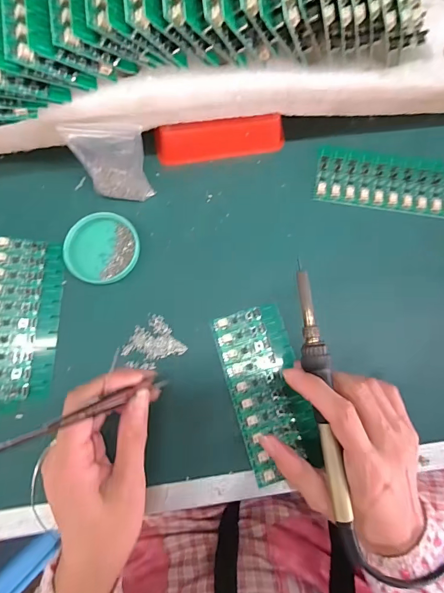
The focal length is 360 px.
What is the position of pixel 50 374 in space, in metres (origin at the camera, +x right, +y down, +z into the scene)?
(-0.150, 0.067, 0.326)

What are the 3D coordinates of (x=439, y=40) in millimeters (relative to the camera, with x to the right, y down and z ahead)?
(188, -222, 297)

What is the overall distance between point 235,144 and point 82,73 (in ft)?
0.483

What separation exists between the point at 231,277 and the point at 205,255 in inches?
1.27

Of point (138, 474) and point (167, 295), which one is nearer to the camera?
point (138, 474)

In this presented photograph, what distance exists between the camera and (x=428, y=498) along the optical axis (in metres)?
0.446

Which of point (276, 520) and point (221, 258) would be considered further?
point (276, 520)

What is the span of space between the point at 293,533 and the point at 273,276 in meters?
0.286

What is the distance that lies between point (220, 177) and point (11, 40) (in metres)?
0.198

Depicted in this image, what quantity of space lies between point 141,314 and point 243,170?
0.581 feet

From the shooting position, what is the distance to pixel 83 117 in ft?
0.949

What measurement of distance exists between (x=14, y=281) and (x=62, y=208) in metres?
0.084

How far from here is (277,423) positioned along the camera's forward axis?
313mm

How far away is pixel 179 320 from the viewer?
334 mm

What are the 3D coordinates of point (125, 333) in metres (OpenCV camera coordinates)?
(-0.086, 0.032, 0.332)

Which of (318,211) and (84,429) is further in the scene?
(318,211)

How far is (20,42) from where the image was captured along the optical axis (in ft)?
0.751

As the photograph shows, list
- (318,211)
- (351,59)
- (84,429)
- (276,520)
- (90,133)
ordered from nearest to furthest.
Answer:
(84,429)
(351,59)
(90,133)
(318,211)
(276,520)

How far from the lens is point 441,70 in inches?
11.71

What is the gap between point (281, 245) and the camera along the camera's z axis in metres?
0.348

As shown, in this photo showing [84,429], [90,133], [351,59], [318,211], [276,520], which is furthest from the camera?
[276,520]

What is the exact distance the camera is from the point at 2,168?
14.32 inches

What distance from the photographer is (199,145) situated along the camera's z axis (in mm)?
342
